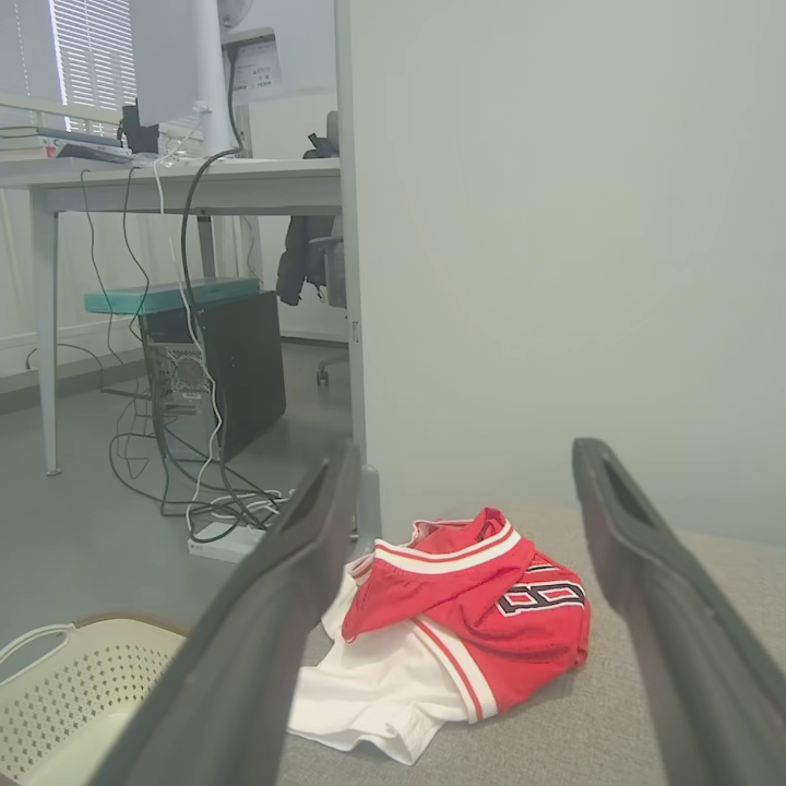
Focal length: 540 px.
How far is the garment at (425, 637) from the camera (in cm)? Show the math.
Actual size: about 12.8 cm
Edge pixels: (375, 545), (472, 722)
Apparent size = sqrt((472 - 375)^2 + (722 - 545)^2) = 202 px
Distance = focal length * actual size / apparent size = 540 * 12.8 / 202 = 34.2 cm
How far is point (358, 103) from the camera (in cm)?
82.5
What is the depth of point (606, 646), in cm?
37.1
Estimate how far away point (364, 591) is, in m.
0.35
